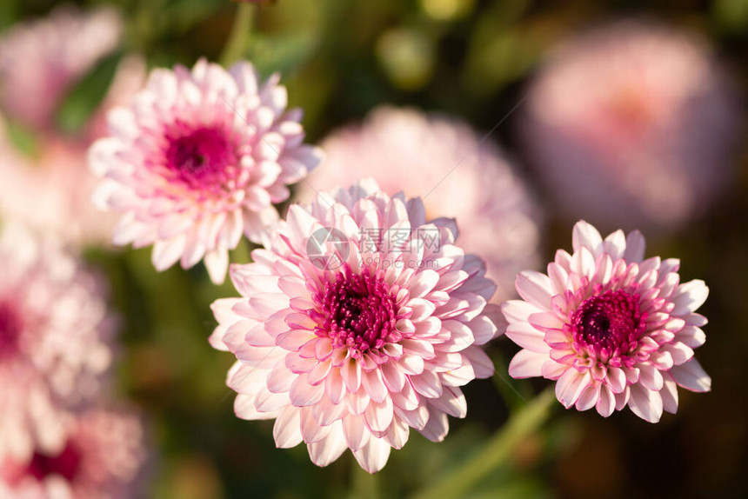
> Which lies at a shorter distance from the camera: point (83, 398) or the dark pink flower core at (357, 312)?
dark pink flower core at (357, 312)
> The dark pink flower core at (357, 312) to the small pink blossom at (357, 327), how far, in cm? Number only.
0.3
> What depth does the camera see the small pink blossom at (357, 327) at, in cm? Number only.
17.3
> At what distance from the camera does point (669, 322) appear, in cm? Number only.
17.2
